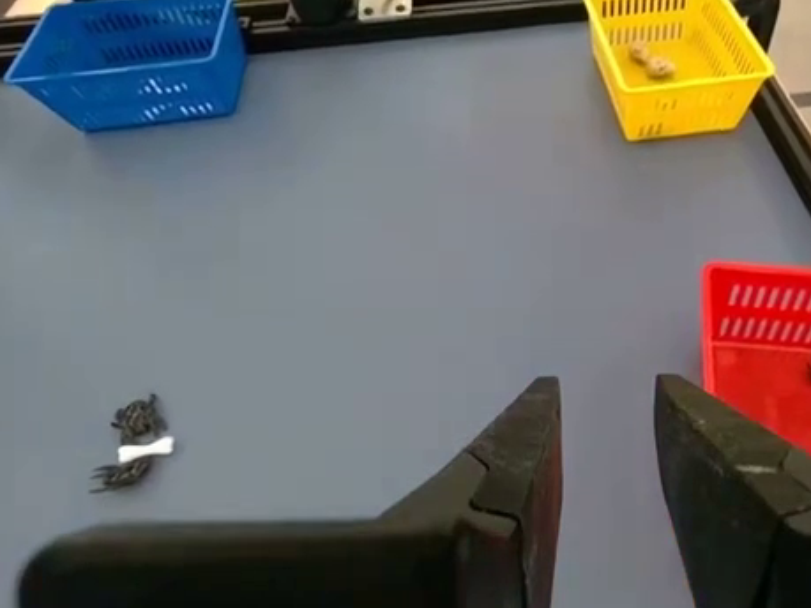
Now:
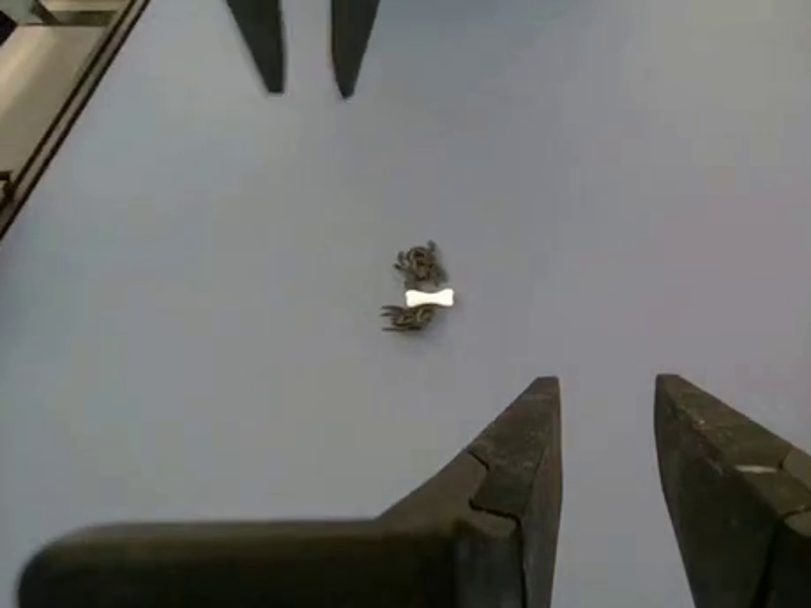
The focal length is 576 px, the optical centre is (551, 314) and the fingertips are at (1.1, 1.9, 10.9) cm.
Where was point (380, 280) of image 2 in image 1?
[94, 441]
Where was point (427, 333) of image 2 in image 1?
[142, 487]
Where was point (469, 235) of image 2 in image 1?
[191, 382]
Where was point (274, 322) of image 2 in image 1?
out of view
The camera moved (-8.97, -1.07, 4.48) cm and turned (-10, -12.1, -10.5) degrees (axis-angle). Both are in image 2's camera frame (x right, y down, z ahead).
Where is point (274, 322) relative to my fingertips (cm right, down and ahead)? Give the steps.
Match in image 1: out of view, so can't triangulate
Depth by eye: about 31.4 cm
Right of the camera = (x - centre x) * depth / focal length = (274 - 551) * 31.4 / 576 = -15.1 cm
Down from the camera = (y - centre y) * depth / focal length = (322 - 314) * 31.4 / 576 = 0.4 cm
Offset = (right, down, depth) - fingertips = (-15.1, 0.4, 31.4) - (1.1, 1.9, 10.9) = (-16.2, -1.5, 20.5) cm
Between the fingers? no
